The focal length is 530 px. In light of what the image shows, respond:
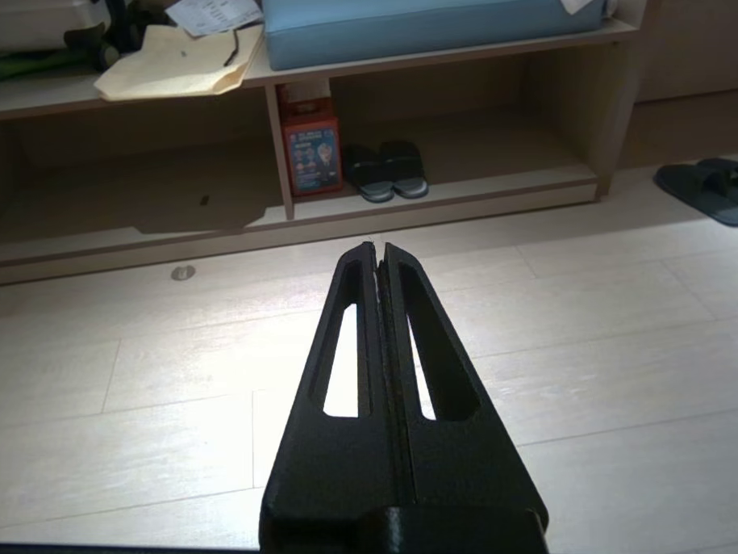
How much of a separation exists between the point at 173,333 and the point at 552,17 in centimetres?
104.3

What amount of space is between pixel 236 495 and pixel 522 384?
0.535 meters

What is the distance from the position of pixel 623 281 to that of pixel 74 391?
1.167m

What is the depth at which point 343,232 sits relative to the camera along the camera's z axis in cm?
133.4

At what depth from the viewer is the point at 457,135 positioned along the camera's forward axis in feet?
5.195

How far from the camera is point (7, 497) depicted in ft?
2.748

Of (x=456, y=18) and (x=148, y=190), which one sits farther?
(x=148, y=190)

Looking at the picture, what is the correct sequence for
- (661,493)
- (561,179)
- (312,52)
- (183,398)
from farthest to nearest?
(561,179) → (312,52) → (183,398) → (661,493)

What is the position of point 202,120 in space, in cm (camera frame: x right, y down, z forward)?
(-50.5, -47.5, 157.0)

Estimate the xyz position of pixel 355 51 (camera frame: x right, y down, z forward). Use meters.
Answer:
(-0.030, -0.466, 1.091)

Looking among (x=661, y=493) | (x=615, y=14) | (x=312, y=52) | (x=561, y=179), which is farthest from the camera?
(x=561, y=179)

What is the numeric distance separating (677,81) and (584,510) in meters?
1.588

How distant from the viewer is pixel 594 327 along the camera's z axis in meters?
1.082

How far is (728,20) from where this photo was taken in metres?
1.714

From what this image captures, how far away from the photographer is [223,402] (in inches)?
38.09

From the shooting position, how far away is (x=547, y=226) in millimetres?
1349

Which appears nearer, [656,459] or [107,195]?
[656,459]

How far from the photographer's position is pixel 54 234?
128.8 cm

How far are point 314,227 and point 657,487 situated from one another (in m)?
0.876

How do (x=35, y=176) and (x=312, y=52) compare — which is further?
(x=35, y=176)

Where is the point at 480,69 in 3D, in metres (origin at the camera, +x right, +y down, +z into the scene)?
(0.334, -0.630, 1.625)

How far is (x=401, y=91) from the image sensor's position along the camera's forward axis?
5.329 feet

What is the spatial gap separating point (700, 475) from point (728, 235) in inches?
27.27
